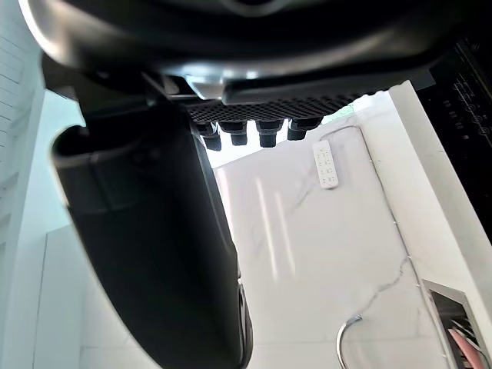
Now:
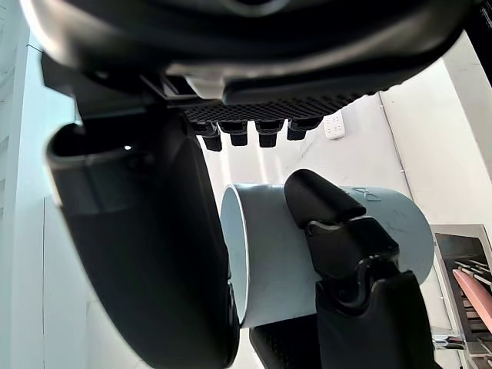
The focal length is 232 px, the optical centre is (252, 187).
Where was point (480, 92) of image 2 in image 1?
[451, 176]
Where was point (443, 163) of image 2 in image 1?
[428, 228]
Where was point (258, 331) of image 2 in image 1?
out of view
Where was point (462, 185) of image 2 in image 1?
[444, 253]
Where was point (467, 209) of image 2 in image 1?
[451, 275]
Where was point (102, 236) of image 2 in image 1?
on the gripper
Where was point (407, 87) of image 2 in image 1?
[391, 153]
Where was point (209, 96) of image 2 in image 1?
on the gripper
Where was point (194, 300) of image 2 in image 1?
on the gripper
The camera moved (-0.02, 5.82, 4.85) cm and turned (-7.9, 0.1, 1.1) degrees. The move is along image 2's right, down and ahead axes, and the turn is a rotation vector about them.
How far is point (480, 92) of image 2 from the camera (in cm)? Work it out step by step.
Same point in image 1: (451, 176)
Lens distortion: small
Without the rotation = (451, 176) rotated by (7.9, -0.1, -1.1) degrees = (453, 140)
Disparity in y = 140 − 92 = 48 px
Pixels from centre = 140 − 187 = -47 px
Depth = (focal length × move down − pixels from centre × move ahead) / disparity = (232 × 5.82 − (-47) × 4.85) / 48 = (1350.24 − (-227.95)) / 48 = 1578.19 / 48 = 32.9 cm
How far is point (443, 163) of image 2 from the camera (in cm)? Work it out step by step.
Same point in image 1: (428, 228)
Lens distortion: small
Without the rotation = (428, 228) rotated by (7.9, -0.1, -1.1) degrees = (425, 192)
Disparity in y = 192 − 163 = 29 px
Pixels from centre = 192 − 187 = 5 px
Depth = (focal length × move down − pixels from centre × move ahead) / disparity = (232 × 5.82 − 5 × 4.85) / 29 = (1350.24 − 24.25) / 29 = 1325.99 / 29 = 45.7 cm
